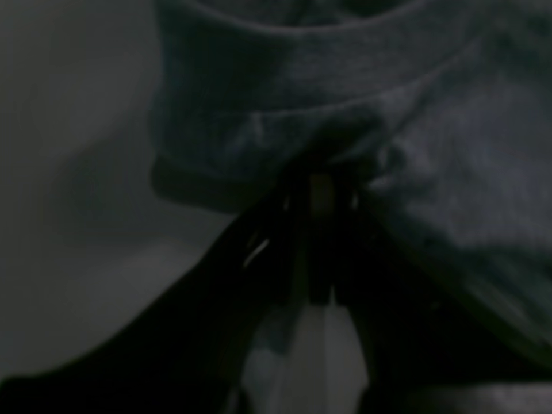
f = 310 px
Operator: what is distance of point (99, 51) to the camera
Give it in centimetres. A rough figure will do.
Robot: Its depth is about 12 centimetres.
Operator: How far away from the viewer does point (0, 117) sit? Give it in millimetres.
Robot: It's roughly 113 millimetres from the lens.
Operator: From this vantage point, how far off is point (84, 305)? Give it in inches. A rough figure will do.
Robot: It's roughly 4 inches from the lens.
